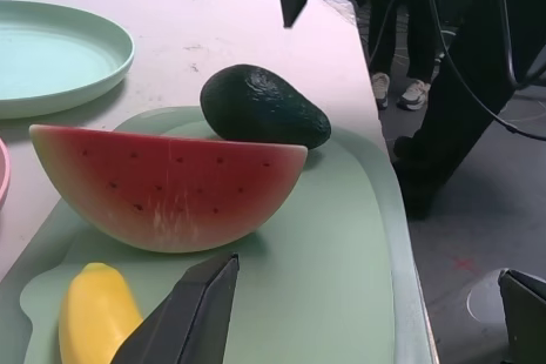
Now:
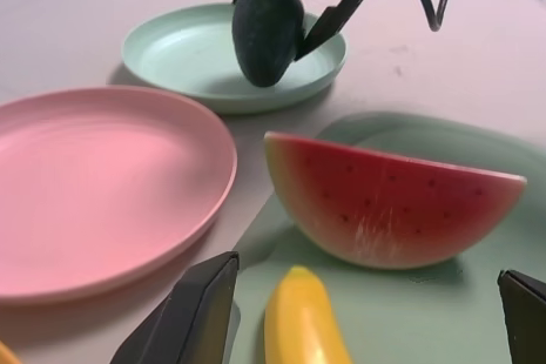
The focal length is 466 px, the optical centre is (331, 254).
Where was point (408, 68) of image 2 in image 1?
[203, 64]
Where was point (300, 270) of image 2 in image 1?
[95, 266]
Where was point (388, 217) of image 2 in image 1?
[182, 200]
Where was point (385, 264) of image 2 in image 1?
[191, 248]
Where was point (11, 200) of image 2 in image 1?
out of view
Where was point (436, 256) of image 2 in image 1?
[239, 233]
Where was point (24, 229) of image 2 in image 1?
out of view
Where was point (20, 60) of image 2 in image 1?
out of view
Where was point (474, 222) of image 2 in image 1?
[267, 195]
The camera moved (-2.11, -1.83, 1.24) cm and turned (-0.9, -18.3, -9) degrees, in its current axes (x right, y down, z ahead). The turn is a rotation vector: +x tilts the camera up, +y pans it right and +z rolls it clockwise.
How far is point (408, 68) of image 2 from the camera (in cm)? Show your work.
In image 1: (203, 64)
Lens distortion: small
Corrected for the turn = (203, 64) rotated by (0.9, 18.3, 9) degrees = (385, 54)
Shift in x = 385 - 408 = -23 px
Pixels from centre = 385 - 331 = 54 px
Depth = (focal length * move right - pixels from centre * move ahead) / shift = (466 * (-2.11) - 54 * 1.24) / (-23) = (-983.26 - 66.96) / (-23) = -1050.22 / (-23) = 45.7 cm
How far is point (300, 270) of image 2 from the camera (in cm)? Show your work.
In image 1: (95, 266)
Lens distortion: small
Corrected for the turn = (95, 266) rotated by (0.9, 18.3, 9) degrees = (262, 235)
Shift in x = 262 - 300 = -38 px
Pixels from centre = 262 - 331 = -69 px
Depth = (focal length * move right - pixels from centre * move ahead) / shift = (466 * (-2.11) - (-69) * 1.24) / (-38) = (-983.26 - (-85.56)) / (-38) = -897.7 / (-38) = 23.6 cm
